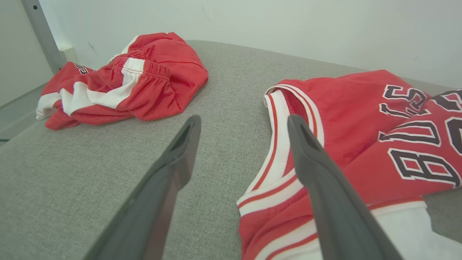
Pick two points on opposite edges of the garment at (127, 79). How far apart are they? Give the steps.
Real span ≈ 22.3 cm
Edge pixels: (44, 89), (206, 70)
Span in pixels = √((206 − 44)² + (89 − 70)²) = 163 px
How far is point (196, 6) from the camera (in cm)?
62.0
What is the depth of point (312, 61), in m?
0.43
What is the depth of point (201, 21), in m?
0.64
